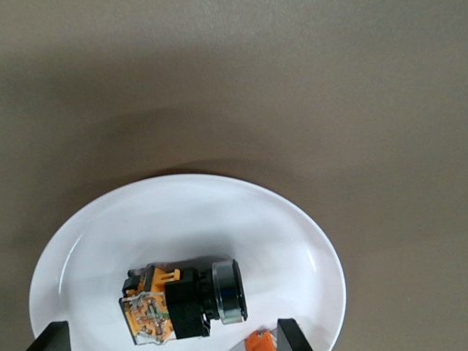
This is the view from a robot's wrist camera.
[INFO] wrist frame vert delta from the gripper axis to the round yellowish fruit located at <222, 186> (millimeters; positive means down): not in this picture
